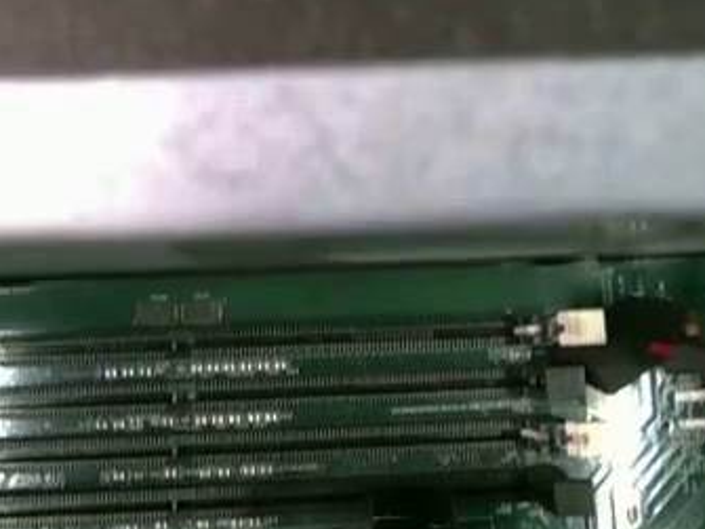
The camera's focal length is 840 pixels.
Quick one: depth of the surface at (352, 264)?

Roughly 17.4 centimeters.

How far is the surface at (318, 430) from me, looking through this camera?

About 17.1 centimeters.

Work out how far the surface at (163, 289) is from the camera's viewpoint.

That's 17.3 centimeters.

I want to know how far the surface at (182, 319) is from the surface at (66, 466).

The distance is about 3.6 centimeters.

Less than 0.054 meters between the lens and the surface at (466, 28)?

yep

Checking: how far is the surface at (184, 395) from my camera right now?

About 17.2 centimeters from the camera.

